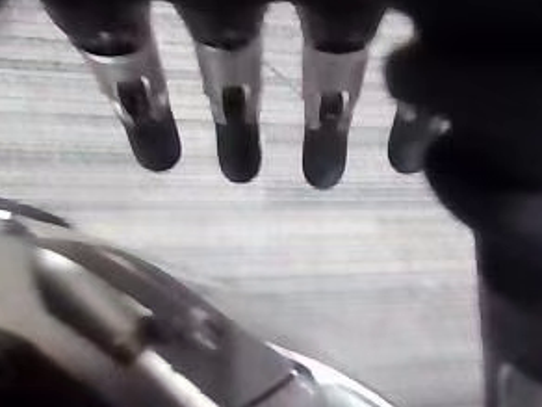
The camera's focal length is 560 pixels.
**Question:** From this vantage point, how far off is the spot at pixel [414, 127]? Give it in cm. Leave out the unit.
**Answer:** 15.4

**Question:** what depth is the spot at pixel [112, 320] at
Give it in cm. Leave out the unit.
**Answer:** 15.4

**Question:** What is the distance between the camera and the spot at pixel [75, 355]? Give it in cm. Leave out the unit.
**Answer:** 14.0

